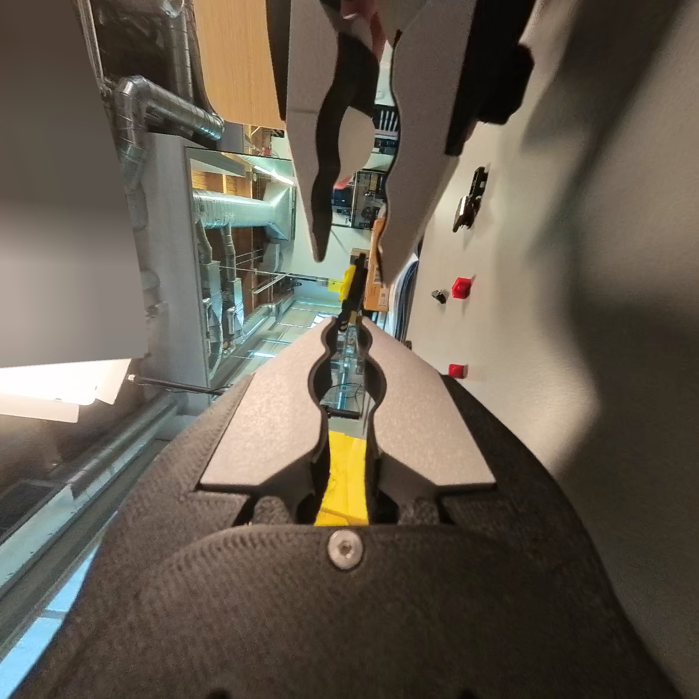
Input: Let me know the depth of pixel (x=10, y=430). Tell me briefly.
Output: Around 6.5 ft.
Input: Say which is more distant from the camera: pixel (x=224, y=228) or pixel (x=109, y=420). Tell me briefly.
Output: pixel (x=224, y=228)
Input: Which is nearer to the camera, would you say: pixel (x=137, y=82) or pixel (x=444, y=519)? Tell me briefly.
Output: Pixel (x=444, y=519), I think.
Input: What is the depth value of pixel (x=234, y=492)? Answer in a sentence.
Output: It's about 0.2 ft away.
